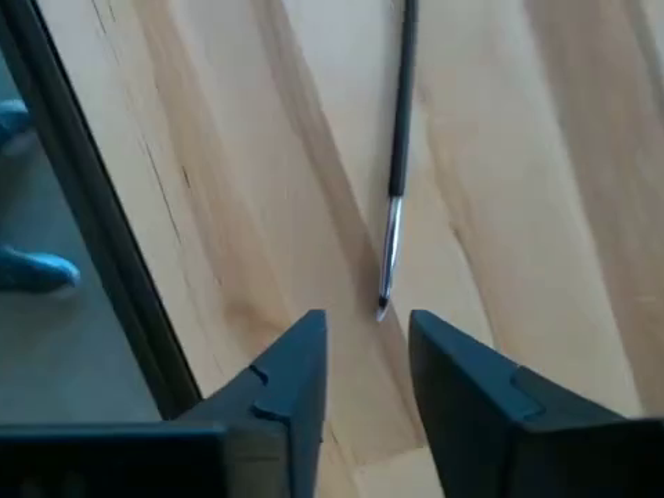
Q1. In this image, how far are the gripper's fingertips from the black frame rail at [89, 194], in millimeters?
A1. Something like 152 millimeters.

